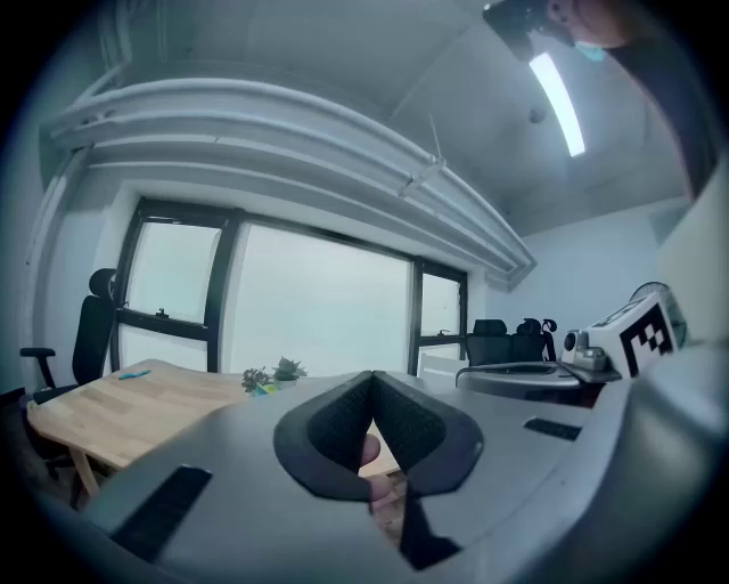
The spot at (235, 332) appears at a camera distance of 40.1 in.
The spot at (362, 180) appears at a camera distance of 41.3 in.
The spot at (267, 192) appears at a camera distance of 35.1 in.
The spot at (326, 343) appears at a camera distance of 51.9 in.
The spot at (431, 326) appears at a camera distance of 71.4 in.
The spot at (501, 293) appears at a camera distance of 87.7 in.
